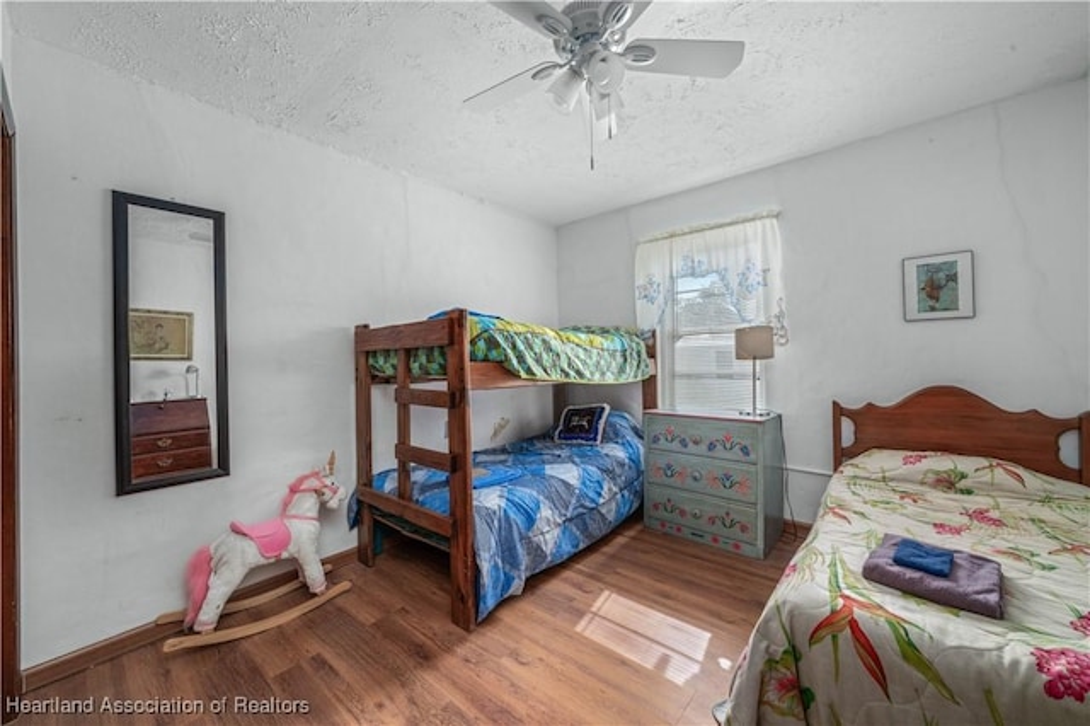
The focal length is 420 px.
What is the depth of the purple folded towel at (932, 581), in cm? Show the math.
Edge pixels: (866, 557), (1003, 592)
True size ~ 39.0 cm
Size in the image = sqrt((1003 - 866)**2 + (592 - 557)**2) = 141 px
Distance from the camera = focal length * true size / size in the image = 420 * 39.0 / 141 = 116.2 cm
